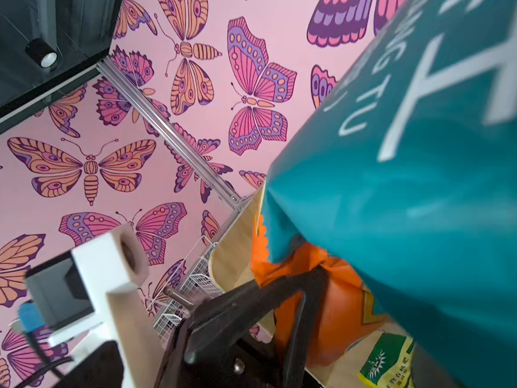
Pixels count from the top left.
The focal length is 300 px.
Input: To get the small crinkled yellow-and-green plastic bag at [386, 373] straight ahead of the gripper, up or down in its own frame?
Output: It's down.
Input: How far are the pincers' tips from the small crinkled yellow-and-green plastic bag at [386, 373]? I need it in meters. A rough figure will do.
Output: It measures 0.37 meters.
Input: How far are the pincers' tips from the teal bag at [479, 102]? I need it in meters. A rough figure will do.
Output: It measures 0.08 meters.
